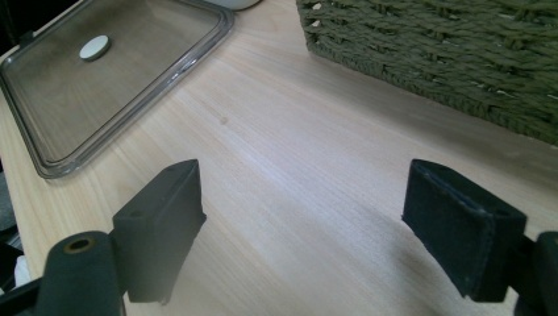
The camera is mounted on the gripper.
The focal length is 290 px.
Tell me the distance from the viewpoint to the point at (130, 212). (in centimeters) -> 6.7 cm
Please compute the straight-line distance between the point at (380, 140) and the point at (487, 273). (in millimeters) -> 90 mm
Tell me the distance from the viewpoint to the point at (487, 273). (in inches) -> 2.6 in
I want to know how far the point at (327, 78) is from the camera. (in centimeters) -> 18.4 cm
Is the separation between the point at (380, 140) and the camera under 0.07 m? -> no
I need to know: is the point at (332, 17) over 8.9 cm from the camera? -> yes
